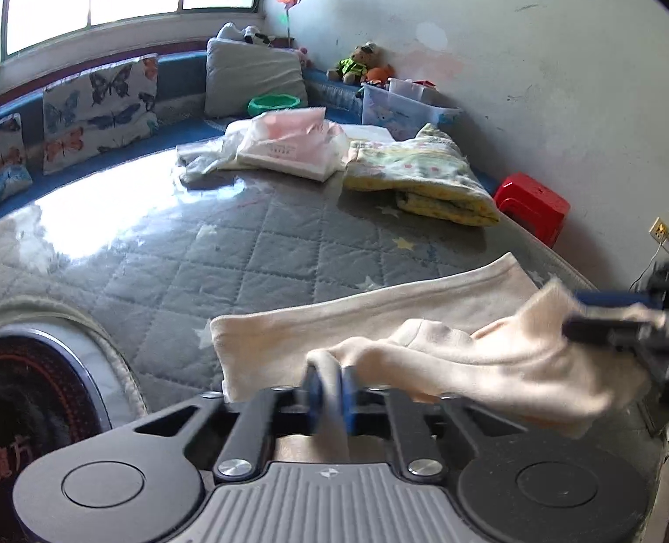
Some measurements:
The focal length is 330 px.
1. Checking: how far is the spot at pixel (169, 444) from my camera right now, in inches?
about 2.4 in
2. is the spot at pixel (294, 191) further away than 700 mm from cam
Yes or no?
no
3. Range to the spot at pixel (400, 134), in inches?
about 55.4 in
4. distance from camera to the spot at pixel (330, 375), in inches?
about 5.9 in
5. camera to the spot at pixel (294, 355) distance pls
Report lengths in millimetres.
about 190 mm
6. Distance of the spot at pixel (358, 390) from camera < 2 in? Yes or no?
no
